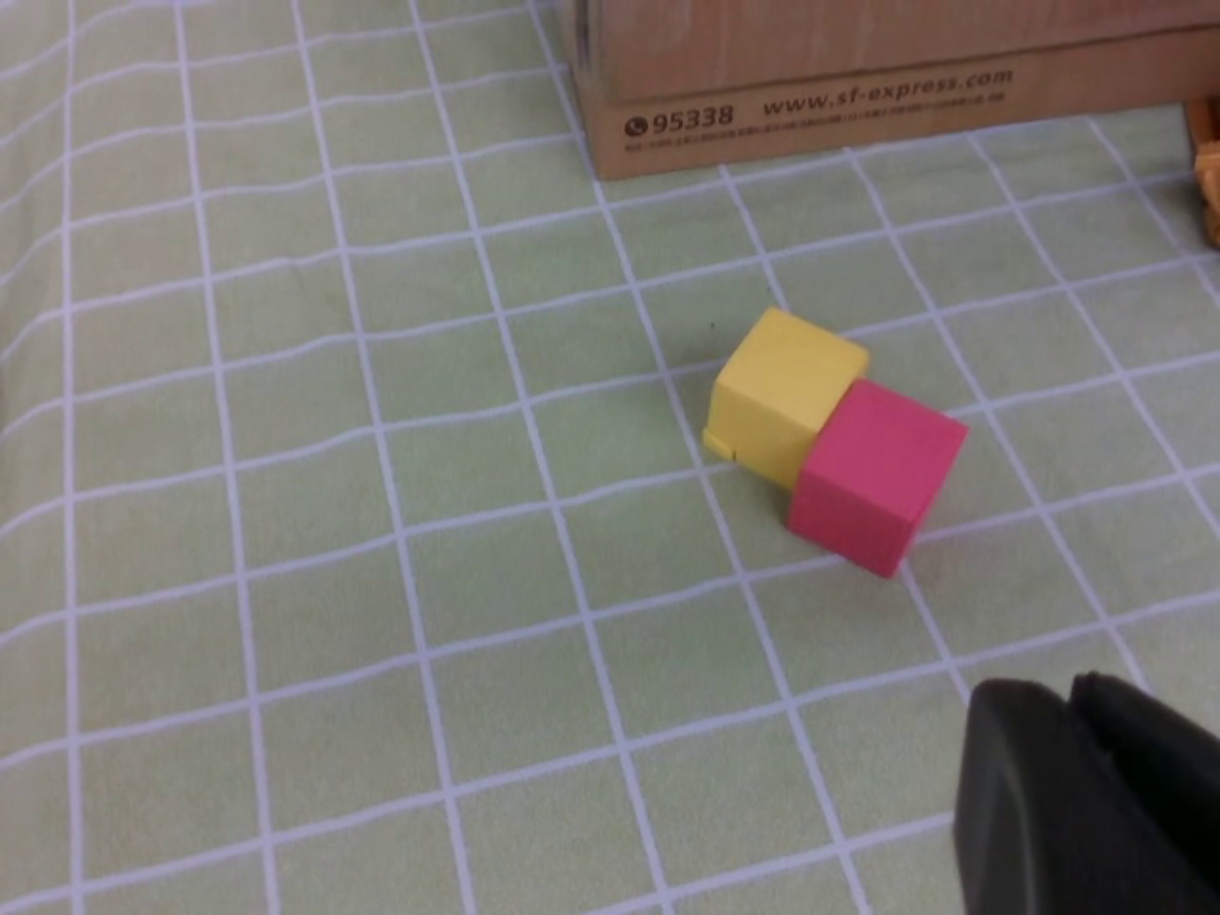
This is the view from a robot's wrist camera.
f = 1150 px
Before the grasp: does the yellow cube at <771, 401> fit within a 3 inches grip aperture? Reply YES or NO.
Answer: YES
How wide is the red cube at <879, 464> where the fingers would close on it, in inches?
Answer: Just about 1.4 inches.
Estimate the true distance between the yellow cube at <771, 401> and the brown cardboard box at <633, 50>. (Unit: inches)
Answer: roughly 5.3 inches
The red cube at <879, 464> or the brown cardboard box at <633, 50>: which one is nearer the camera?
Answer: The red cube, I think.
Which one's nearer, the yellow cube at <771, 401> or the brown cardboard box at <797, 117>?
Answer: Going with the yellow cube.
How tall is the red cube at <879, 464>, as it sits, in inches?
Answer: It stands 1.4 inches high.
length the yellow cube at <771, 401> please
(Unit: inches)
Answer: 1.9 inches.
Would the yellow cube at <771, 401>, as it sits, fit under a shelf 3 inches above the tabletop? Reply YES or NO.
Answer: YES
